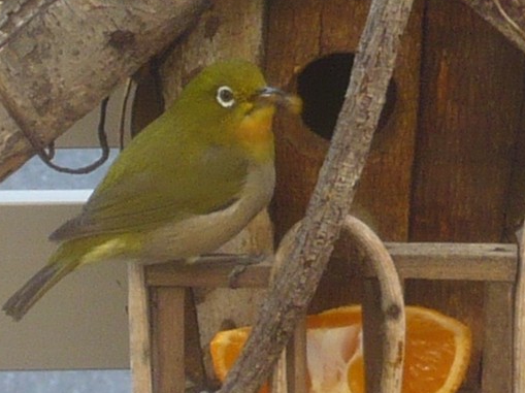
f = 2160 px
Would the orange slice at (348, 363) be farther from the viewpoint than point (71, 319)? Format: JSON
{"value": false}

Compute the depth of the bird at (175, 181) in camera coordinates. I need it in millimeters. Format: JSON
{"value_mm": 733}

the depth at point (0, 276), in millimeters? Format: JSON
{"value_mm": 951}

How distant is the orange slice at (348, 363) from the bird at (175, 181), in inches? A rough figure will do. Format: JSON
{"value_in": 3}

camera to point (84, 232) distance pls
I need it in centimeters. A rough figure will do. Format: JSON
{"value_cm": 73}

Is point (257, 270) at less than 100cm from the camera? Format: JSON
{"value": true}

